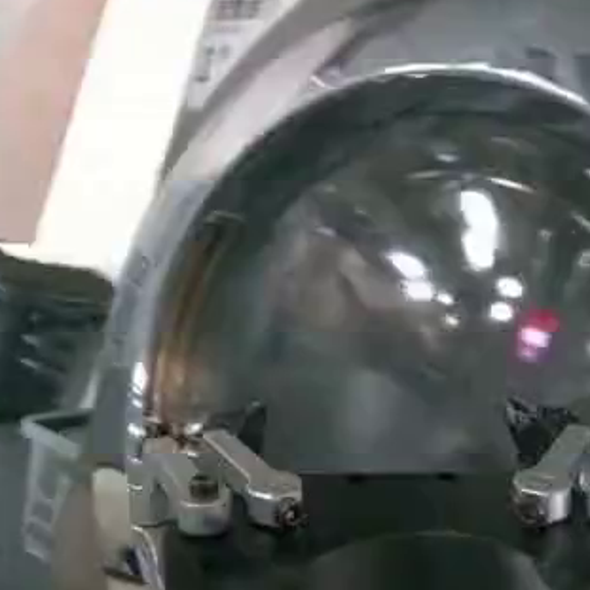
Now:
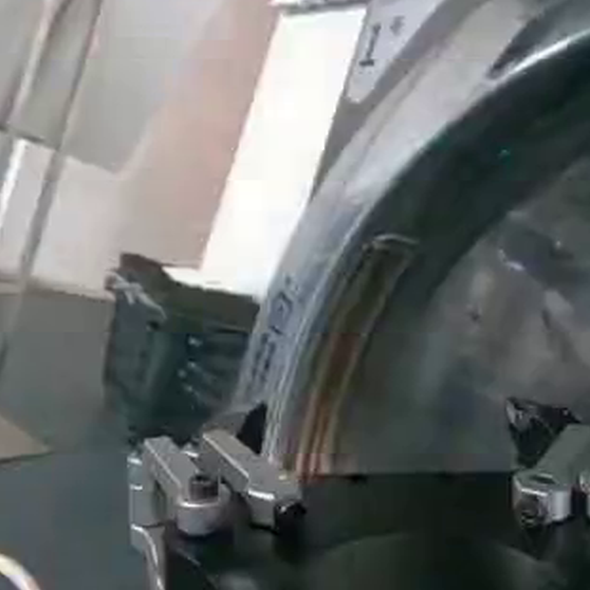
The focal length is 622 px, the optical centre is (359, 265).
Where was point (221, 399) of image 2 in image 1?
[66, 371]
